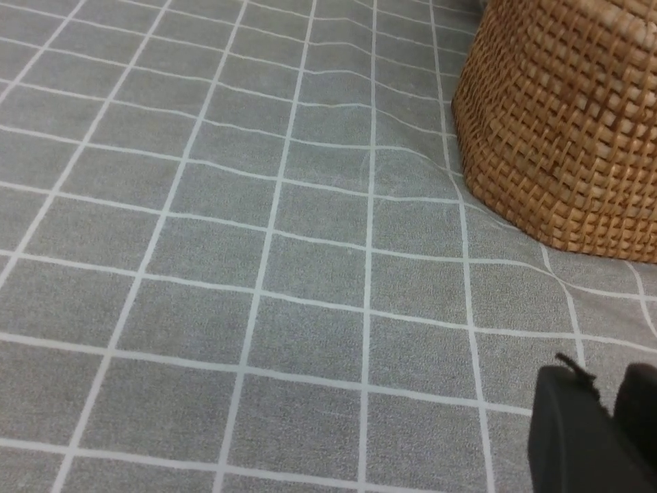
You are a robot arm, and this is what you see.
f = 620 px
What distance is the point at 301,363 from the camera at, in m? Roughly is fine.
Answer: 0.24 metres.
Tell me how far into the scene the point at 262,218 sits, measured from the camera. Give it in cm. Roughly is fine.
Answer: 30 centimetres.
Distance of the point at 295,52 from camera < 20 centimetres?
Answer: No.
